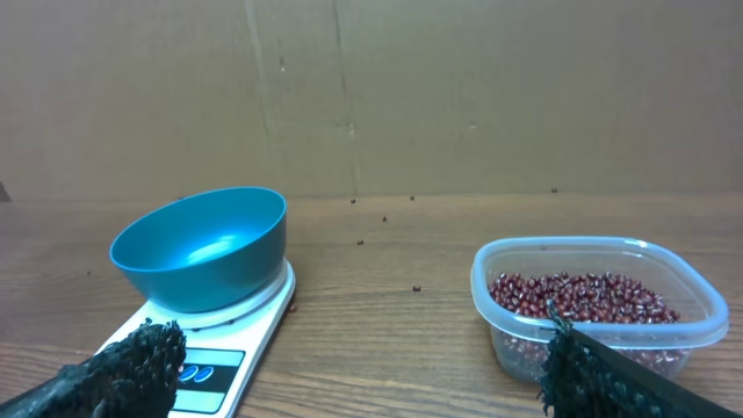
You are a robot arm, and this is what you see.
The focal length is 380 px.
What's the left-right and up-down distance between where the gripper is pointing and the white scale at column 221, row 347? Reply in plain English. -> To center the white scale at column 221, row 347 on the tool axis, the gripper moves 130 mm left and 177 mm down.
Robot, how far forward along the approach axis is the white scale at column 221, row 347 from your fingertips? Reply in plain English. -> Only counting the approach direction, the white scale at column 221, row 347 is forward of the fingertip plane by 175 mm.
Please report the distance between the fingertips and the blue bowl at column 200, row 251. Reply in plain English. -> The Euclidean distance from the gripper fingertips to the blue bowl at column 200, row 251 is 394 mm.
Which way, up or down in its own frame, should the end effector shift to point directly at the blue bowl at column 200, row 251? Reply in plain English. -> In the gripper's frame, pointing straight at the blue bowl at column 200, row 251 requires the gripper to move down.
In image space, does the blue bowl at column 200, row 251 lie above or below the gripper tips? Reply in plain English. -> The blue bowl at column 200, row 251 appears above the gripper tips in the 2D image.
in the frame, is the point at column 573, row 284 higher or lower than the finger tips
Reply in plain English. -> In the frame, the point at column 573, row 284 appears higher than the finger tips.
